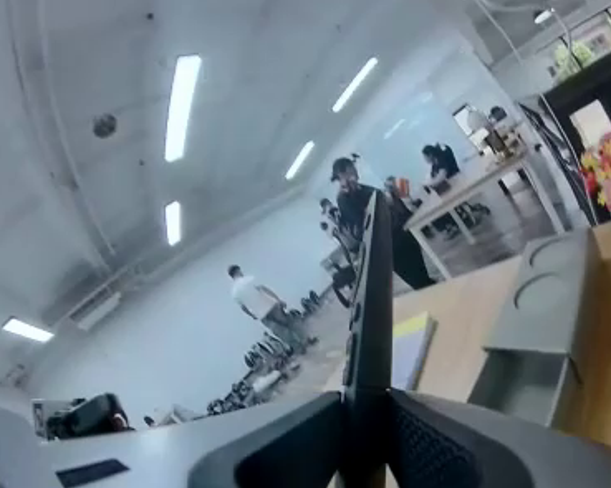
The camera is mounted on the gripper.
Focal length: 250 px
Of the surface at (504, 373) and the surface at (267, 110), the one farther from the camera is the surface at (267, 110).
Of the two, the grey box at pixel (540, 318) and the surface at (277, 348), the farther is the surface at (277, 348).
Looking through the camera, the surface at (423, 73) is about 3.97 meters away.
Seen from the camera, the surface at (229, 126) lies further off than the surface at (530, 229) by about 2.59 meters.
